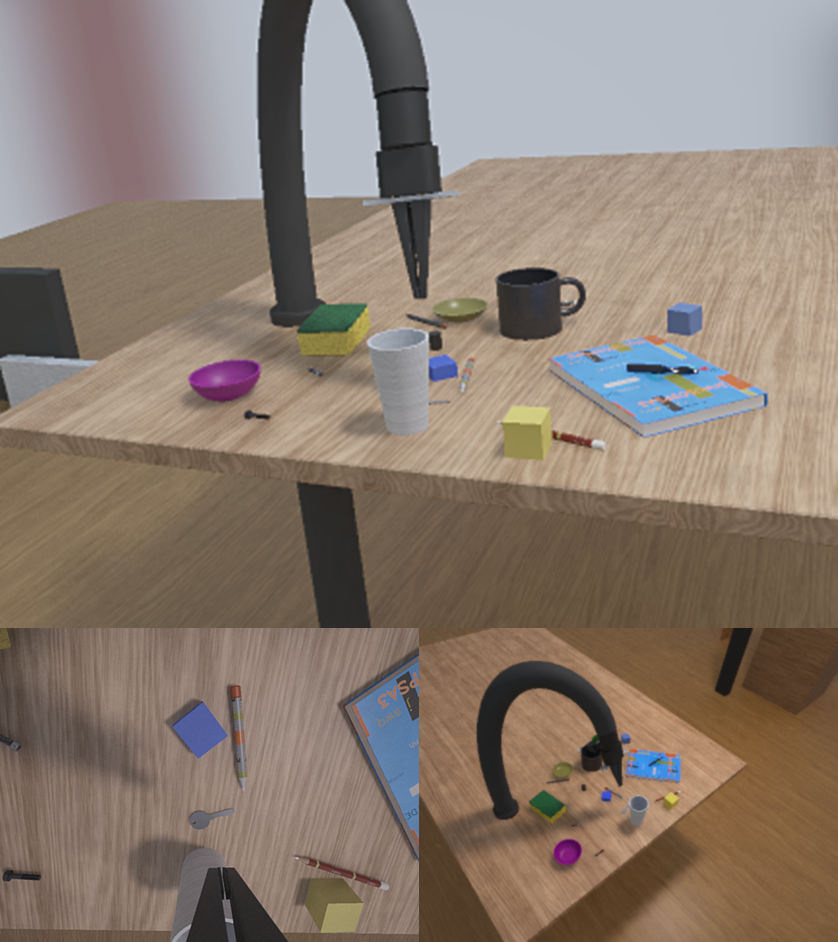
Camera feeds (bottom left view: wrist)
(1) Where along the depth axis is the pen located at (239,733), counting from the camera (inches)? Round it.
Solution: approx. 9 in
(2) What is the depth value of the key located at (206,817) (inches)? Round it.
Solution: approx. 11 in
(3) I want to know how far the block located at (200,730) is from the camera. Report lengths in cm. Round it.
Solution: approx. 23 cm
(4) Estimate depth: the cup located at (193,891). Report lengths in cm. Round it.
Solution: approx. 22 cm
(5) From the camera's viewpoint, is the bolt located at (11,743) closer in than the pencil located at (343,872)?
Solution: yes
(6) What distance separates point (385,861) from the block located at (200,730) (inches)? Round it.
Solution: approx. 11 in
